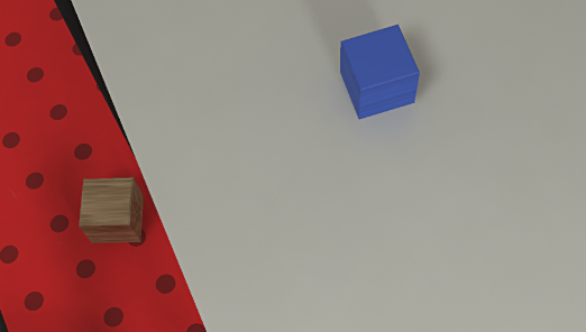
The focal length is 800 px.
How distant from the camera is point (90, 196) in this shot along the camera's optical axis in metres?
0.532

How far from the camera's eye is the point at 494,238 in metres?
0.322

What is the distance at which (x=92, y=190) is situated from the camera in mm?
534

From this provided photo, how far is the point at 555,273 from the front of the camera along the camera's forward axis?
31.5cm

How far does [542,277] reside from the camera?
314mm

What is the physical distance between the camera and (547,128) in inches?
13.46

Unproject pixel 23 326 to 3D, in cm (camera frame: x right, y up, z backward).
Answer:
(-18.3, -10.9, -53.1)

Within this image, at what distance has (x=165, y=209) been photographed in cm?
33.4

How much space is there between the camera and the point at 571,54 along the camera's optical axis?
356 millimetres

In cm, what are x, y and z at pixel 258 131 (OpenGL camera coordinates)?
(-1.5, 1.5, -34.8)

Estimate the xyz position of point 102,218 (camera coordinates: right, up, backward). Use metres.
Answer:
(-0.126, -0.034, -0.525)

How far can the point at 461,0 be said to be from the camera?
1.219 ft
